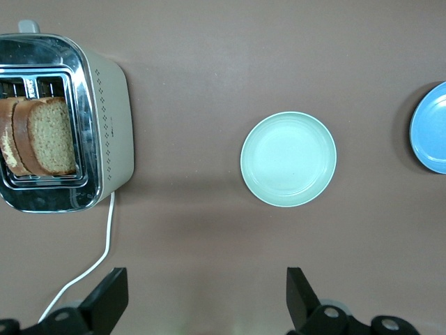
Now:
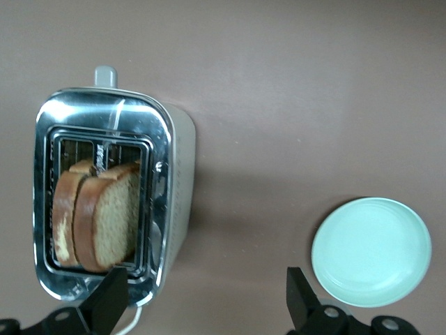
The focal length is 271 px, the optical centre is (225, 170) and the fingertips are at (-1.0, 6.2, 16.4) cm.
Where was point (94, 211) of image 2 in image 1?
[28, 123]
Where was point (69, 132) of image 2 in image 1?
[1, 72]
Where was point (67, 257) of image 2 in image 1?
[16, 164]
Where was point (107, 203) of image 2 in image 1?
[40, 119]
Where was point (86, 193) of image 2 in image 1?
[19, 110]
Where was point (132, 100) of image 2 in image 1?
[48, 39]
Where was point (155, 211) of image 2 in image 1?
[83, 127]
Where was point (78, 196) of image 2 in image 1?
[13, 113]
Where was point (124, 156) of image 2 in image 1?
[56, 92]
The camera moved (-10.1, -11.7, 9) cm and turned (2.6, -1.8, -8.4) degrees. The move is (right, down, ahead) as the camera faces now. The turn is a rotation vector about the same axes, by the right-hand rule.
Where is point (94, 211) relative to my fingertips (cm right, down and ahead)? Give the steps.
In image 1: (28, 123)
Lens distortion: small
Without the rotation = (28, 123) rotated by (-2.6, 1.8, 8.4) degrees = (50, 110)
Shift in y = 110 - 211 = -101 px
Pixels from centre = 110 - 170 = -60 px
Depth = (focal length · move down - pixels from centre · move ahead) / shift = (271 · (-11.7) - (-60) · 9) / (-101) = (-3170.7 - (-540)) / (-101) = -2630.7 / (-101) = 26.0 cm
Right of the camera = (x - centre x) · depth / focal length = (94 - 225) · 26.0 / 271 = -12.6 cm
Down from the camera = (y - centre y) · depth / focal length = (211 - 170) · 26.0 / 271 = 3.9 cm
From the fingertips = (right, down, depth) - fingertips = (-12.6, 3.9, 26.0) - (-1.0, 6.2, 16.4) = (-11.6, -2.3, 9.6) cm
If I closed now, would that point be between the fingertips? no
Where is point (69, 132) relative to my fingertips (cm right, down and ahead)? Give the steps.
In image 1: (1, 72)
Lens distortion: small
Without the rotation = (1, 72) rotated by (-2.6, 1.8, 8.4) degrees = (34, 58)
Shift in y = 58 - 132 = -74 px
Pixels from centre = 58 - 170 = -112 px
Depth = (focal length · move down - pixels from centre · move ahead) / shift = (271 · (-11.7) - (-112) · 9) / (-74) = (-3170.7 - (-1008)) / (-74) = -2162.7 / (-74) = 29.2 cm
Right of the camera ≈ -17.0 cm
Down from the camera ≈ -4.1 cm
From the fingertips = (right, down, depth) - fingertips = (-17.0, -4.1, 29.2) - (-1.0, 6.2, 16.4) = (-16.0, -10.3, 12.8) cm
If I closed now, would that point be between the fingertips? no
